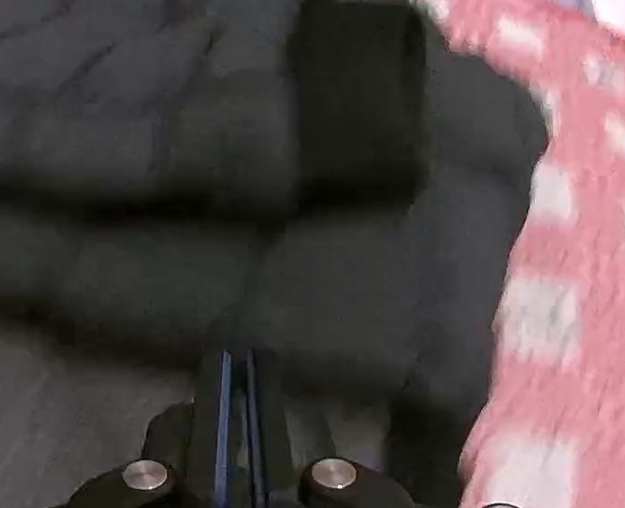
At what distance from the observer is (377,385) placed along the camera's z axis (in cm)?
15.1

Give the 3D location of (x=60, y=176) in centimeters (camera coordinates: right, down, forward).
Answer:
(-7.3, -2.2, 14.8)

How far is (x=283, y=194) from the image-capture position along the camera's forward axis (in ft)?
0.51

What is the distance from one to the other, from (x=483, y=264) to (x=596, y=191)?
17.8 cm

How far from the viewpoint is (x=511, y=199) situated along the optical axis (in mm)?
199

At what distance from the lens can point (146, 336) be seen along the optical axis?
0.15 m

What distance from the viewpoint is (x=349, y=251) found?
163mm

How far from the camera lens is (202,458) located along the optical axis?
0.08 meters

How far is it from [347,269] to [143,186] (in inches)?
2.48

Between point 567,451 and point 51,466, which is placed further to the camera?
point 567,451

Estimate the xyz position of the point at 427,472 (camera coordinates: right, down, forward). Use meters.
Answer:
(0.036, 0.066, 0.156)

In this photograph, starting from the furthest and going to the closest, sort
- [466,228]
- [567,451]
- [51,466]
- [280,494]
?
[567,451], [466,228], [51,466], [280,494]

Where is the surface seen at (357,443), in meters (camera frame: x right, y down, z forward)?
(0.014, 0.055, 0.155)

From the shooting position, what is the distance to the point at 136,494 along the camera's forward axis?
0.07 m

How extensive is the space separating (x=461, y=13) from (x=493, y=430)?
0.31 m

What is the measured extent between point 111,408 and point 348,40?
0.461 feet

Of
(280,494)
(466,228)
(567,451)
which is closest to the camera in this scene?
(280,494)

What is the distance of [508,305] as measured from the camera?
9.65 inches

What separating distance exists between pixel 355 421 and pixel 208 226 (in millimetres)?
71

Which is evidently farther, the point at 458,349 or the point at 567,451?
the point at 567,451

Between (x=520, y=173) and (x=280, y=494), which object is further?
(x=520, y=173)

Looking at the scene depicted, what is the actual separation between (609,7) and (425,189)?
1.521 feet

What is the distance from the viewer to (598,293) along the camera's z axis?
262 mm
